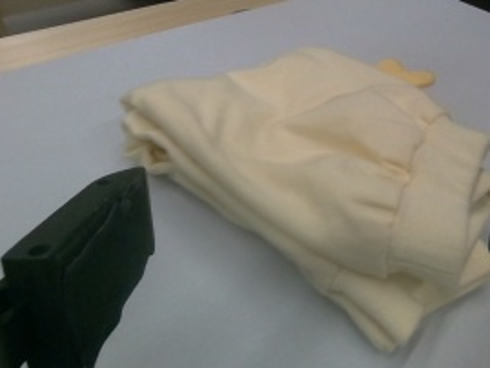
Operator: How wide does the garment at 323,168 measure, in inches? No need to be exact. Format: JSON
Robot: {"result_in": 8}
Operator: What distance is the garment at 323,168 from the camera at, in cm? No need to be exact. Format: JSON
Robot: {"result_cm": 18}
